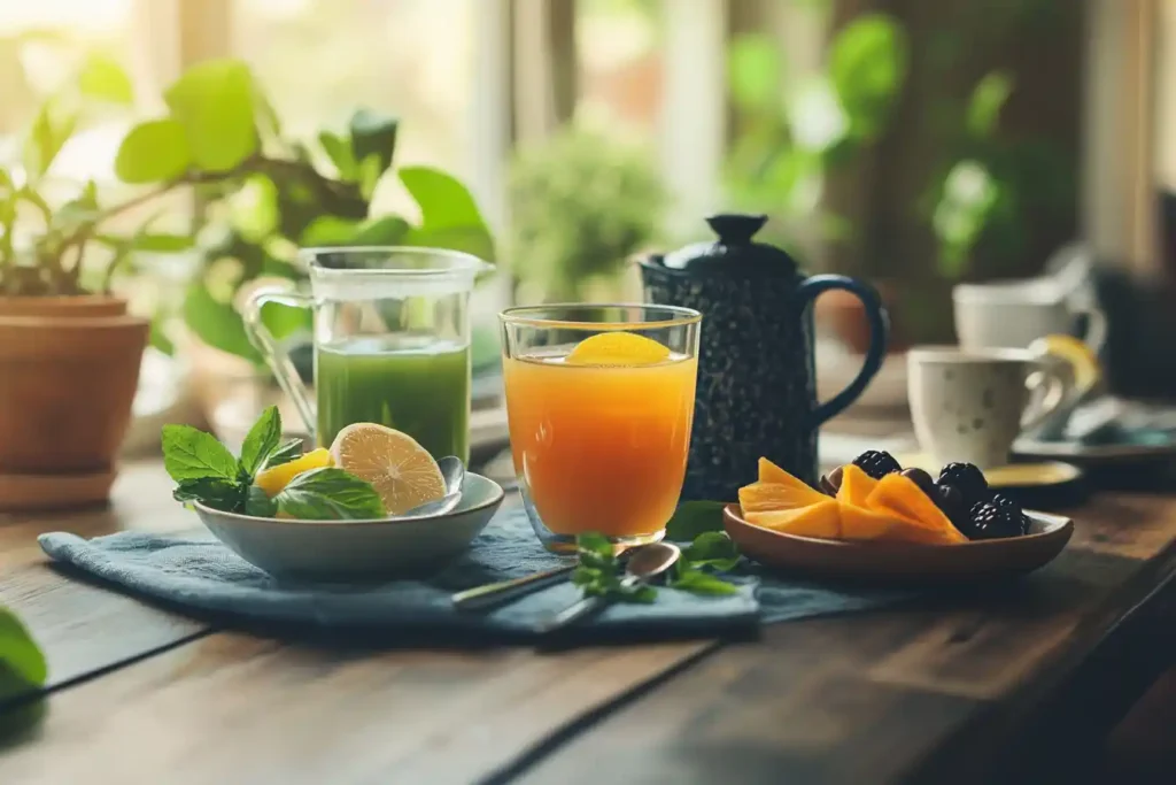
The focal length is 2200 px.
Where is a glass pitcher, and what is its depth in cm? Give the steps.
Position in the image: (383, 341)
Edges: (264, 290), (470, 400)
Size in pixels = √((470 − 264)² + (400 − 290)²) = 234 px
Real size ≈ 11.5 cm
Distance = focal length × real size / size in pixels = 2200 × 11.5 / 234 = 108.1 cm
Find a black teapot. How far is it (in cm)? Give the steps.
Position in the image: (753, 353)
Edges: (740, 216), (753, 478)
Size in pixels = √((753 − 740)² + (478 − 216)²) = 262 px
Real size ≈ 12.9 cm
Distance = focal length × real size / size in pixels = 2200 × 12.9 / 262 = 108.3 cm
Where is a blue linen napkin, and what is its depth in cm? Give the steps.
Position in the image: (427, 601)
Edges: (45, 548), (903, 595)
Size in pixels = √((903 − 45)² + (595 − 548)²) = 859 px
Real size ≈ 35.4 cm
Distance = focal length × real size / size in pixels = 2200 × 35.4 / 859 = 90.7 cm
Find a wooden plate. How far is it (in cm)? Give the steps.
Position in the image: (902, 553)
Edges: (735, 544), (1058, 553)
Size in pixels = √((1058 − 735)² + (553 − 544)²) = 323 px
Real size ≈ 13.7 cm
Distance = focal length × real size / size in pixels = 2200 × 13.7 / 323 = 93.3 cm
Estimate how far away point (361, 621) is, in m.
0.87
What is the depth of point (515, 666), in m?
0.84
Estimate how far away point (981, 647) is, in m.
0.86
